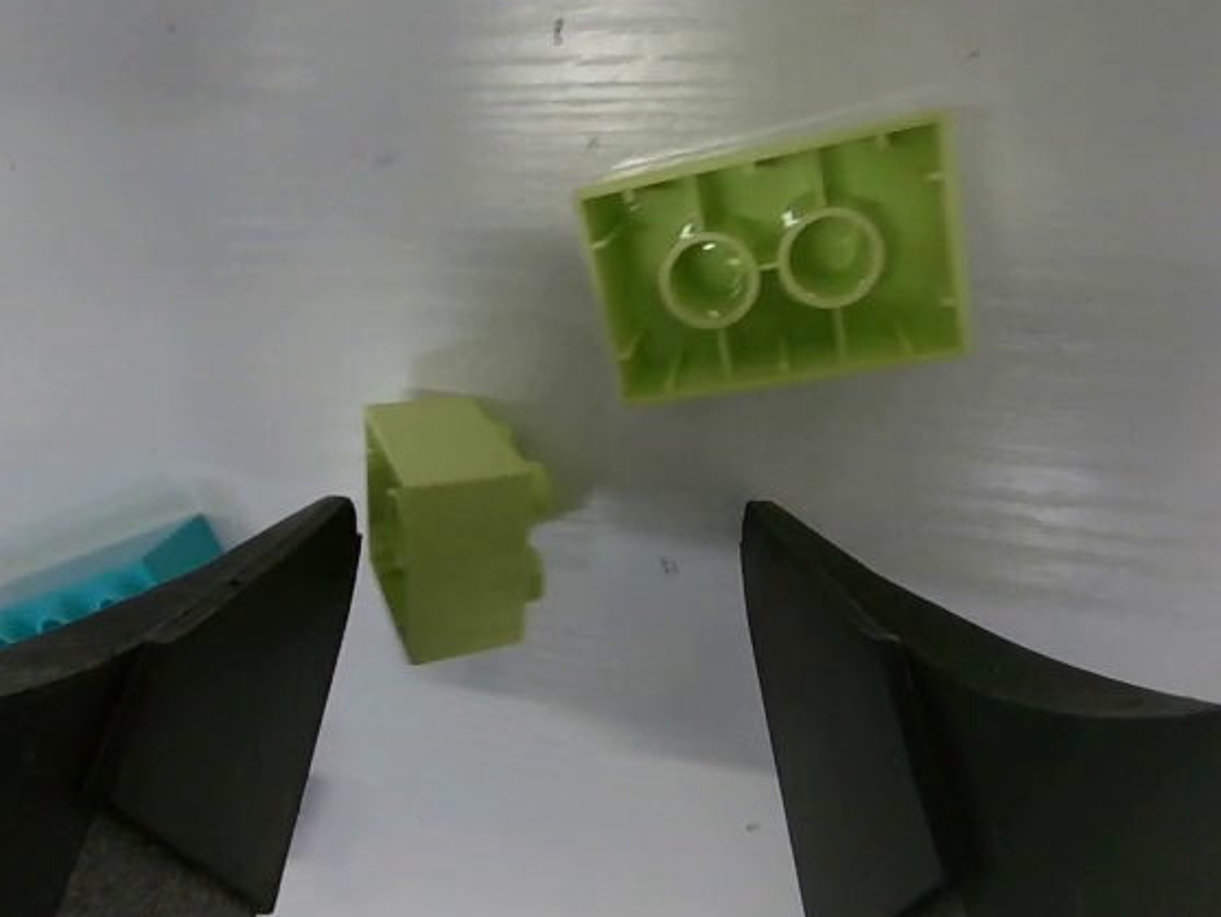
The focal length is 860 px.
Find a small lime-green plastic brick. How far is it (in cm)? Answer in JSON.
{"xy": [454, 526], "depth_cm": 12.6}
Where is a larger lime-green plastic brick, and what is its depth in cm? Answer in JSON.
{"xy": [780, 259], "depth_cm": 11.2}
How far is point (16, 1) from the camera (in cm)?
14.4
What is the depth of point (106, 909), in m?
0.076
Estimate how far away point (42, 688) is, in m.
0.067
